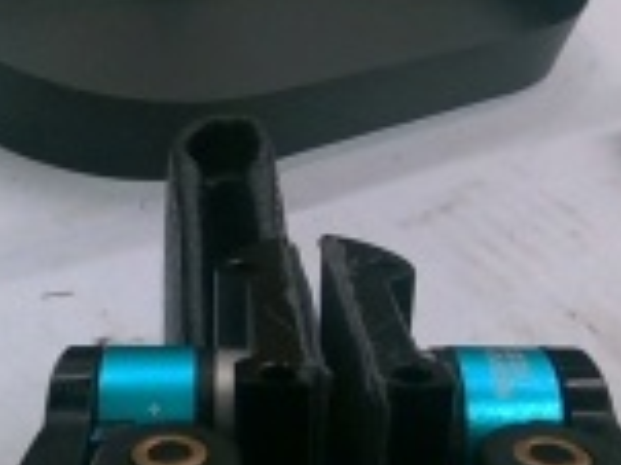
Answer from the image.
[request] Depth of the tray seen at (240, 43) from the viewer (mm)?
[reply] 354
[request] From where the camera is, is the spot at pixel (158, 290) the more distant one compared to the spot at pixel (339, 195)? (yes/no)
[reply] No.
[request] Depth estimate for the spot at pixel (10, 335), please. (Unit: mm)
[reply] 219
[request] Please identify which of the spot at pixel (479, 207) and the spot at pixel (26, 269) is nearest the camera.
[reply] spot at pixel (26, 269)
